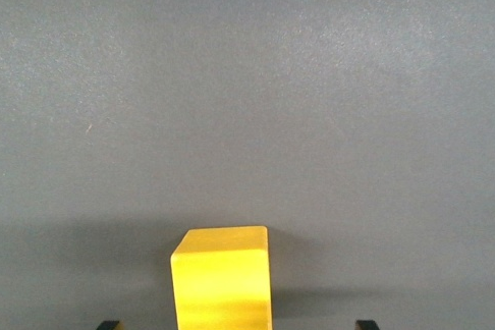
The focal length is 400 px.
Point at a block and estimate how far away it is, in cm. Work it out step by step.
Position in the image: (219, 264)
Edge pixels: (173, 285), (269, 280)
Size in pixels = √((269 − 173)² + (285 − 280)²) = 96 px
True size ≈ 4.8 cm
Depth = focal length × true size / size in pixels = 400 × 4.8 / 96 = 20.0 cm
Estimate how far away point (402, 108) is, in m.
0.240
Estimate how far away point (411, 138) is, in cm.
24.3
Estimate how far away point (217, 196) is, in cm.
24.8
